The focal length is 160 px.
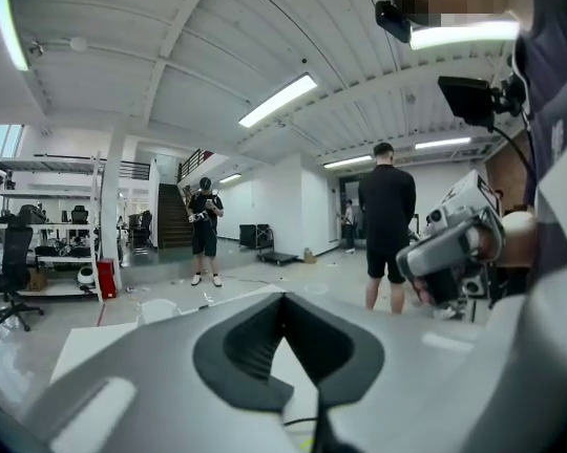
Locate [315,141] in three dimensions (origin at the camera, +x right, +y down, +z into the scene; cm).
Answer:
(72.8, -190.6, 320.9)

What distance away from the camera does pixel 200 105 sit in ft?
6.029

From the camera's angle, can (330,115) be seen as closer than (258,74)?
No

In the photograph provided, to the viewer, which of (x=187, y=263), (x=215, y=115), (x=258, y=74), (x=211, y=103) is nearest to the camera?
(x=258, y=74)

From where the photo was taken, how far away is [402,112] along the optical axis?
6.395 ft

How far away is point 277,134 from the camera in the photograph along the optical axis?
2918 mm

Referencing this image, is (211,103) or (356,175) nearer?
(211,103)

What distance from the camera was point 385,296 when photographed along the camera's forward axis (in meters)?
1.897

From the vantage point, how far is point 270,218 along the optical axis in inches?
174.04

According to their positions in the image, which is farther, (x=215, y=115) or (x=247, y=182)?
(x=247, y=182)

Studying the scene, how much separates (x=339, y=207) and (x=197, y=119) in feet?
16.246

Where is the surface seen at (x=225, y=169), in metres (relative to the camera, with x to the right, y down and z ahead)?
(-1.903, -1.857, 4.758)

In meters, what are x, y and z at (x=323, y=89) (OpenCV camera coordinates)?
(0.570, -1.860, 1.686)

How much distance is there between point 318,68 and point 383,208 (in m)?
1.756

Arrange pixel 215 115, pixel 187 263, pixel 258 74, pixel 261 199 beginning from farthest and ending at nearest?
pixel 261 199 → pixel 187 263 → pixel 215 115 → pixel 258 74

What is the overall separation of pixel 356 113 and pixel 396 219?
218.9 centimetres

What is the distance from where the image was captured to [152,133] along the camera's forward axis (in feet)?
6.545

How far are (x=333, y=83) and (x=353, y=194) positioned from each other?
164.85 inches

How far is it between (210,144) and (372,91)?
3.010 m

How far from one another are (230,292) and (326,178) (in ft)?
13.203

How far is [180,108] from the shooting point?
1.810m

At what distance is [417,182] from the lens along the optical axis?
3.846 metres

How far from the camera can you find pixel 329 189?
4.852 metres
